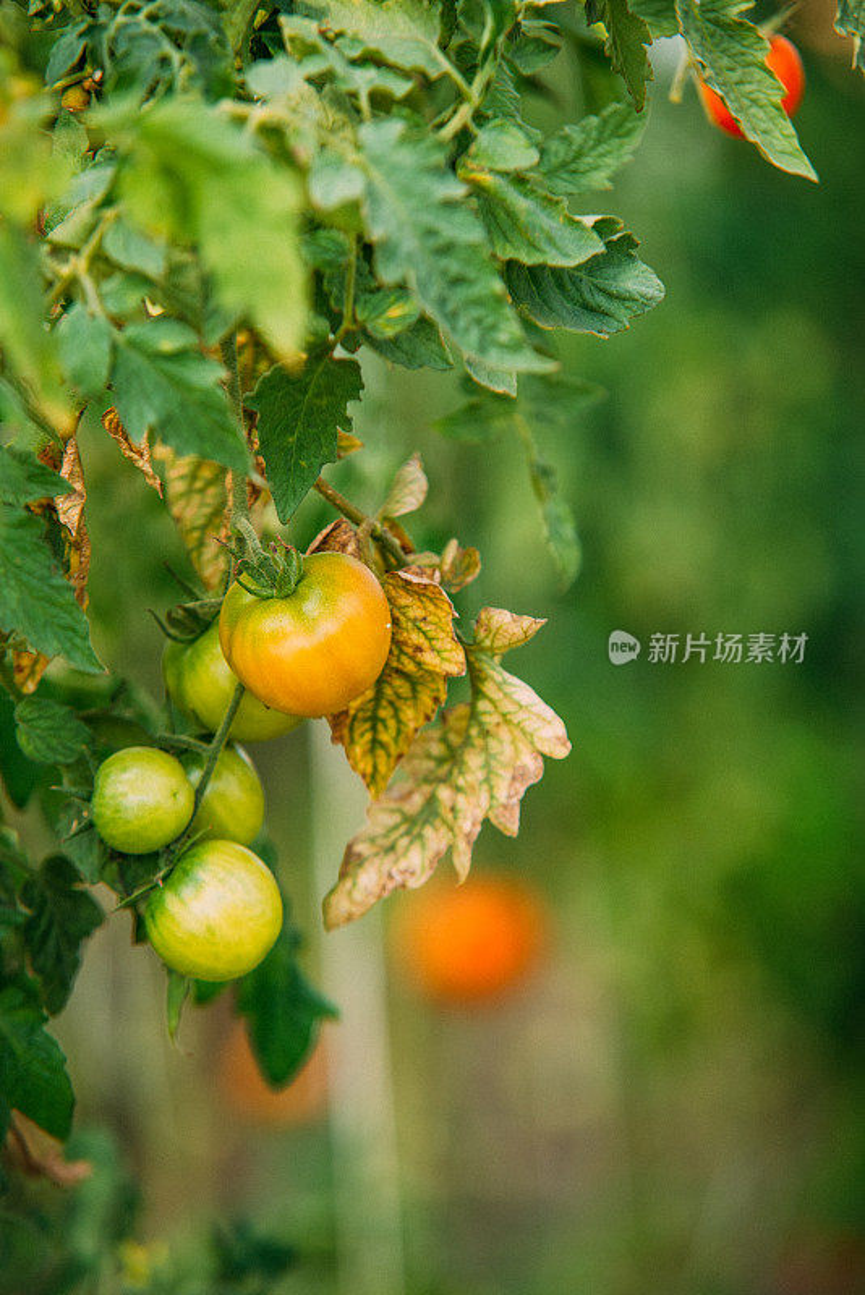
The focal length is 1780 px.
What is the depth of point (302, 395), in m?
0.622
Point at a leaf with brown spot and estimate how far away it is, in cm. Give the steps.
Position in the image: (454, 781)
Edge pixels: (334, 926), (535, 622)
Size in the image = sqrt((535 - 334)^2 + (926 - 622)^2) = 364 px
Actual size ≈ 14.0 cm
Distance from the camera = focal length * actual size / size in the image = 1780 * 14.0 / 364 = 68.5 cm
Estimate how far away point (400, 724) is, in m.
0.677
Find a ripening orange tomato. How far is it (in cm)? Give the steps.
Position in the image: (310, 636)
Edge pixels: (234, 670), (387, 604)
Size in the image = sqrt((387 - 234)^2 + (670 - 604)^2) = 167 px
Actual size ≈ 5.9 cm
Distance from the camera = focal length * actual size / size in the image = 1780 * 5.9 / 167 = 62.9 cm
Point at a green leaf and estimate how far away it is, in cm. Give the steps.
Position in the image: (222, 209)
Edge pixels: (151, 109), (300, 345)
Size in the image = sqrt((300 - 151)^2 + (345 - 109)^2) = 279 px
Actual size ≈ 7.5 cm
Distance from the camera = focal length * actual size / size in the image = 1780 * 7.5 / 279 = 47.8 cm
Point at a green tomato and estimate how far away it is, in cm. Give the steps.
Position in the image: (214, 912)
Edge pixels: (178, 970), (251, 852)
Size in the image = sqrt((251 - 178)^2 + (970 - 852)^2) = 139 px
Actual size ≈ 5.0 cm
Distance from the camera = focal length * actual size / size in the image = 1780 * 5.0 / 139 = 64.0 cm
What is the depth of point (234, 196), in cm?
47.7
